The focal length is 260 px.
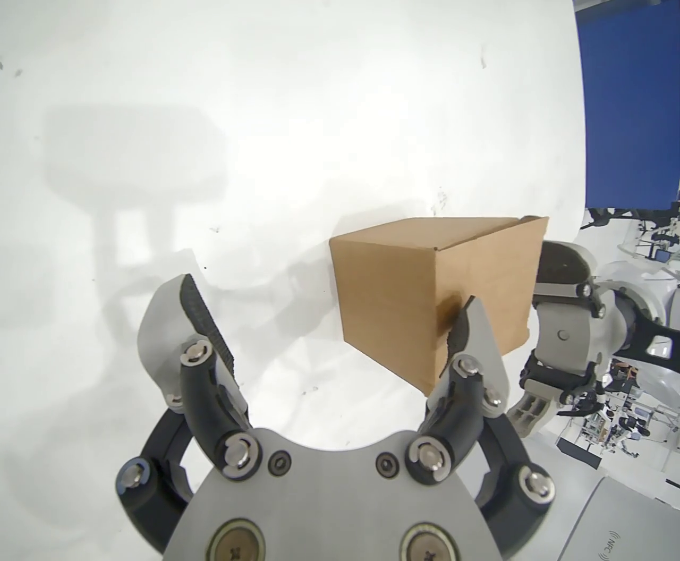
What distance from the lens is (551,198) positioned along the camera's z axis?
0.355 meters

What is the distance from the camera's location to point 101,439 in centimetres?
12.0

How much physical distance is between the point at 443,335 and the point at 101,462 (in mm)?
186

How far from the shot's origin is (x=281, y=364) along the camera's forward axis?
0.556 ft

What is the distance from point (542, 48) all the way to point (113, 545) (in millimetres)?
595

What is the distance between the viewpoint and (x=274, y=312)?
158 mm

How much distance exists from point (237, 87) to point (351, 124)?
70 millimetres

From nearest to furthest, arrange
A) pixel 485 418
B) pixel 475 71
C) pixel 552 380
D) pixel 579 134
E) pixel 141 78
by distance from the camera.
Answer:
pixel 485 418, pixel 141 78, pixel 552 380, pixel 475 71, pixel 579 134

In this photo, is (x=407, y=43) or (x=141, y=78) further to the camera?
(x=407, y=43)

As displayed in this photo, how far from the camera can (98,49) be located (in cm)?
8.9

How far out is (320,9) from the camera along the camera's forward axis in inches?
5.19

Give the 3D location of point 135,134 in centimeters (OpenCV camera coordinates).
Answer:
(-8.4, -6.5, 10.3)

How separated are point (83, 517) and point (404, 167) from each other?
29.7 centimetres

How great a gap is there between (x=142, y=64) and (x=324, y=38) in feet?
0.319

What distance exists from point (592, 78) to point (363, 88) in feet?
3.035

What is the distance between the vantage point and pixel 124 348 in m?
0.119

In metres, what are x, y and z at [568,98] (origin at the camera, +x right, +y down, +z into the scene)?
(0.337, -0.269, 0.327)

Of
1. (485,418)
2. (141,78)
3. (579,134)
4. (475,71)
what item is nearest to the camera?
(485,418)

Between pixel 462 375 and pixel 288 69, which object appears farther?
pixel 288 69

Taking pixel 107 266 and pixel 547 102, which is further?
pixel 547 102

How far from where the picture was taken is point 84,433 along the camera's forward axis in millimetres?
115

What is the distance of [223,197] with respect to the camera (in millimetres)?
128

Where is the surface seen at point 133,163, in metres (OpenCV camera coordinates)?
(-0.086, -0.054, 0.105)
